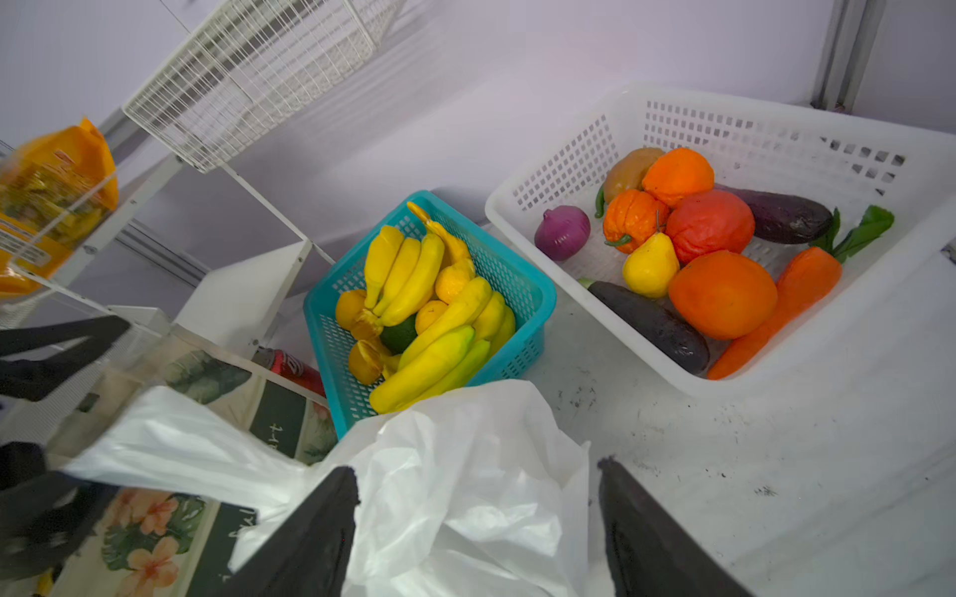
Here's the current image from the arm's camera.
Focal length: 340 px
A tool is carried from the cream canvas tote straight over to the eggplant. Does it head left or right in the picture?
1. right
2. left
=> 1
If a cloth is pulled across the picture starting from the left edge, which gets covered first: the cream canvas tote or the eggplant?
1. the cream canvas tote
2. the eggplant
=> 1
